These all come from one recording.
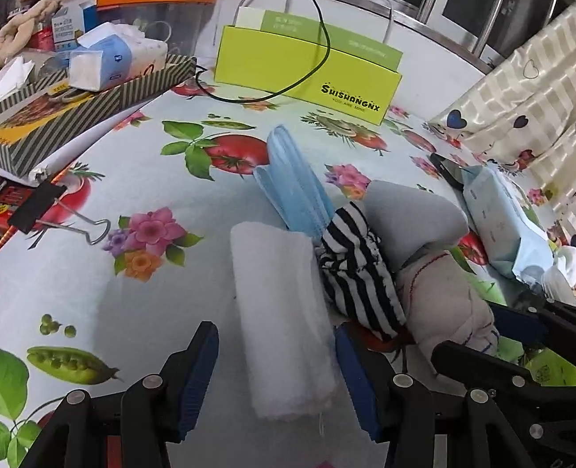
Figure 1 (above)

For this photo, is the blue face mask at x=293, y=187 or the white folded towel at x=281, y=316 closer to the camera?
The white folded towel.
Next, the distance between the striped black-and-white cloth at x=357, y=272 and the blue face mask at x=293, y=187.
2.6 inches.
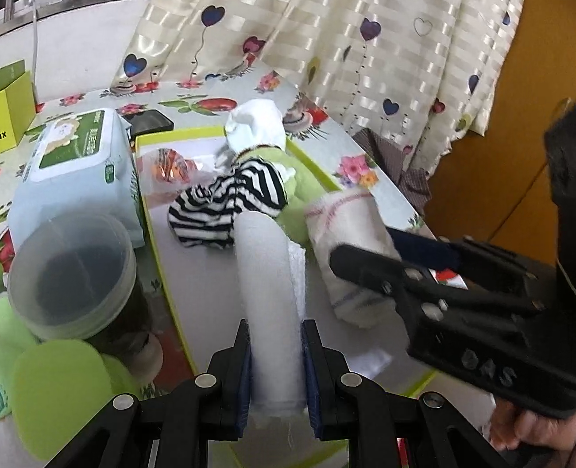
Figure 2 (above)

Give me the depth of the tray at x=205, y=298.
6.3 inches.
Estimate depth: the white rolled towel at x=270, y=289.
4.3 inches.
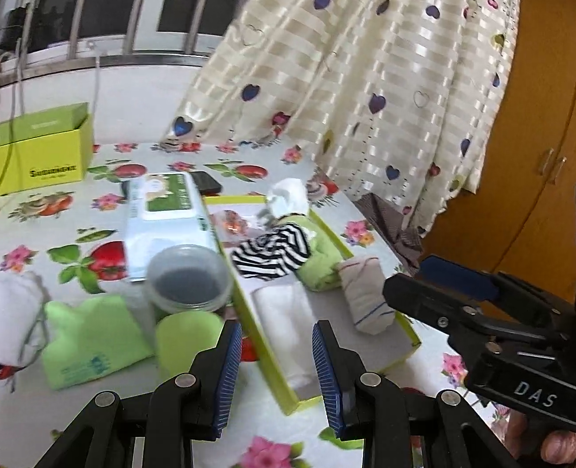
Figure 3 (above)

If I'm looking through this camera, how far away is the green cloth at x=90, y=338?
6.7 inches.
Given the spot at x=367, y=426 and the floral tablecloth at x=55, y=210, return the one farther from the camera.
The floral tablecloth at x=55, y=210.
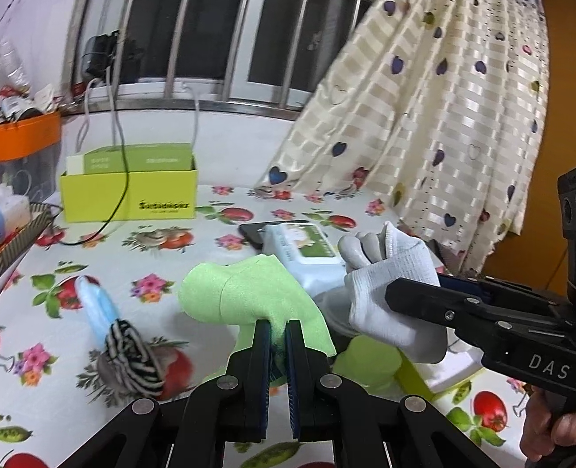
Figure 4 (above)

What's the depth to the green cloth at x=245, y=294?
5.0 inches.
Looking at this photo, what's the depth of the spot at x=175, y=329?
10.5 inches.
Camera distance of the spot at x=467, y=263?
36.6 inches.
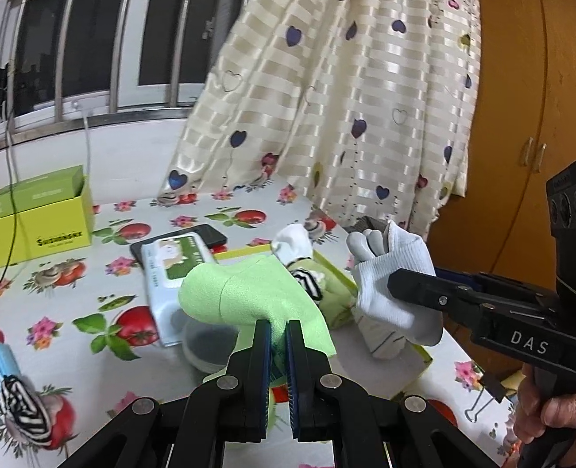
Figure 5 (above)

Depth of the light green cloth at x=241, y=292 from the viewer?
5.0 inches.
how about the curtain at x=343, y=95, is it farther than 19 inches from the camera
Yes.
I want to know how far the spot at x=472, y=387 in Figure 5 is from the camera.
9.9 inches.
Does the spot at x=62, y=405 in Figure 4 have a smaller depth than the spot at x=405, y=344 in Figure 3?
Yes.
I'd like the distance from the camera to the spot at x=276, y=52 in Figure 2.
19.0 inches.
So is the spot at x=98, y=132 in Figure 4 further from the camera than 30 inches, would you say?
No.
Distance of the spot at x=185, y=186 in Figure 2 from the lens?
7.8 inches.
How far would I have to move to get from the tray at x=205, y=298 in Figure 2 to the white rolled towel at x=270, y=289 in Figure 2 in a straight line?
2.8 inches.
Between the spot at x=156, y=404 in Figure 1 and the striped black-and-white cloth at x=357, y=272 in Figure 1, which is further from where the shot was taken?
The striped black-and-white cloth at x=357, y=272 in Figure 1.
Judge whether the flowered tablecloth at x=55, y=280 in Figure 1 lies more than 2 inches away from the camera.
Yes.
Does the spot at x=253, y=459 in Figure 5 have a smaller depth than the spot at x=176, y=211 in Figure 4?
Yes.
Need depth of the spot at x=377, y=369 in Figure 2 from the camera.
6.1 inches.
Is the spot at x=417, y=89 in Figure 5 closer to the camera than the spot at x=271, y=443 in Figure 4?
No.
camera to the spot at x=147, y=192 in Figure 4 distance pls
17.4 inches.
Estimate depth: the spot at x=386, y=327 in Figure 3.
10.5 inches.
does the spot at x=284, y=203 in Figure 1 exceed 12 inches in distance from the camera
No.
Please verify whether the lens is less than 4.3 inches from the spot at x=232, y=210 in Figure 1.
No.
